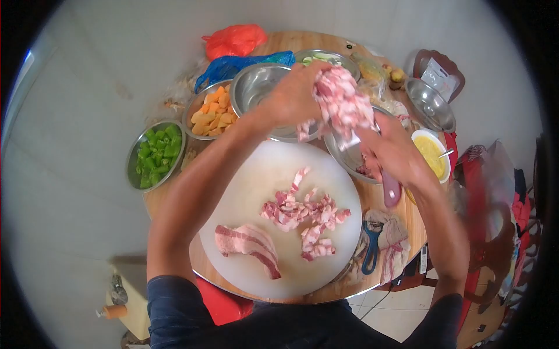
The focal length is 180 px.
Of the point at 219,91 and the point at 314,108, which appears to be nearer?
the point at 314,108

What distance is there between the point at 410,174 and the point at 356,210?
0.254 metres

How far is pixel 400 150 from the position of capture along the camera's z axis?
0.180 metres

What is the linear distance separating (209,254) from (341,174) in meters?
0.404

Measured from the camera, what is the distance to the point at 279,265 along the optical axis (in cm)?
39.4

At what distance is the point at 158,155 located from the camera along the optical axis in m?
0.490

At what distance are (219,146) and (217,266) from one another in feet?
1.096

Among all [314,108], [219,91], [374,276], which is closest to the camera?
[314,108]

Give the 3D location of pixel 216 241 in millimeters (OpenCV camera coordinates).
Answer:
(-141, 157, 408)

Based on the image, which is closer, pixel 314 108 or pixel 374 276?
pixel 314 108

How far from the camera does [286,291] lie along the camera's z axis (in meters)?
0.382

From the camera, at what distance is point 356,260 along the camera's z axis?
39.3cm

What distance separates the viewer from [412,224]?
1.330 feet

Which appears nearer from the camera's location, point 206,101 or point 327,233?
point 327,233

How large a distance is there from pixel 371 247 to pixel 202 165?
429 millimetres

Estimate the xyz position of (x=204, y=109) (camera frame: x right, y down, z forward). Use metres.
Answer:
(-0.249, -0.250, 0.584)

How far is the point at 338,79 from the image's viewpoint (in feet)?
0.767

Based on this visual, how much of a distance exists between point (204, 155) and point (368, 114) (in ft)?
0.767

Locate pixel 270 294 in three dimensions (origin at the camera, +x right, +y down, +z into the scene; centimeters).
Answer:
(-0.6, 29.4, 38.5)

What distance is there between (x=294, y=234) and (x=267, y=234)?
0.065 m

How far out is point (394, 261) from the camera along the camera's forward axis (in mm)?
365

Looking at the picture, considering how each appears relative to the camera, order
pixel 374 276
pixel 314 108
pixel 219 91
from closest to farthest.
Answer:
pixel 314 108
pixel 374 276
pixel 219 91

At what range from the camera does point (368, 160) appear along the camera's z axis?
0.788 feet
